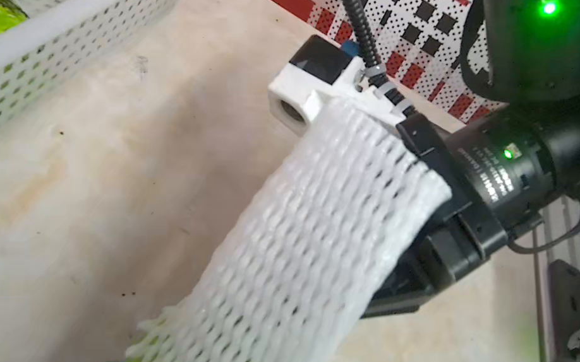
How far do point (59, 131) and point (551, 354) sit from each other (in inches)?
15.82

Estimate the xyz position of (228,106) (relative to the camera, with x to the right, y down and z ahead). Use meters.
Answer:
(-0.051, -0.062, 0.373)

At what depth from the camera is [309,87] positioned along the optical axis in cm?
23.2

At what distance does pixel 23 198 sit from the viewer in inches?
10.68

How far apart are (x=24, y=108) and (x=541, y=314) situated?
41.9cm

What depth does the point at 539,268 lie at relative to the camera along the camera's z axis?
0.390m

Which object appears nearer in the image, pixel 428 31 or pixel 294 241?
pixel 294 241

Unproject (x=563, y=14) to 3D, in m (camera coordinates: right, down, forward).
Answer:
(0.113, -0.064, 0.160)

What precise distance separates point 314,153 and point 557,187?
121 millimetres

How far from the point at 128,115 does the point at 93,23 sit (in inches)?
2.93

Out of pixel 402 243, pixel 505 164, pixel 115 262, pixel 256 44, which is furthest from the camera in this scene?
pixel 256 44

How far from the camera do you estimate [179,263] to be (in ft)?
0.918

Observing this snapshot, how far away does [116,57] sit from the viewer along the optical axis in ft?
1.189

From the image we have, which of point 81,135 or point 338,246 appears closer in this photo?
point 338,246

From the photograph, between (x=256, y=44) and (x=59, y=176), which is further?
(x=256, y=44)

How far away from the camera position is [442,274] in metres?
0.170

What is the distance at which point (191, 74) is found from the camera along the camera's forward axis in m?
0.380

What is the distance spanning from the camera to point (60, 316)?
24.3 cm

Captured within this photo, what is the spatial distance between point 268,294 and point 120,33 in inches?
9.79

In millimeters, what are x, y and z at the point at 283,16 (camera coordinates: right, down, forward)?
(-5, -180, 485)

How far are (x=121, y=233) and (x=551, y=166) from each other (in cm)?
24.5

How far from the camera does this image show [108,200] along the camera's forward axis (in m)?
0.289

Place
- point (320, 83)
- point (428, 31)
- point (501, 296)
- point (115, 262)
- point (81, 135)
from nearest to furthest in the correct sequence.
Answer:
point (320, 83) → point (115, 262) → point (81, 135) → point (501, 296) → point (428, 31)
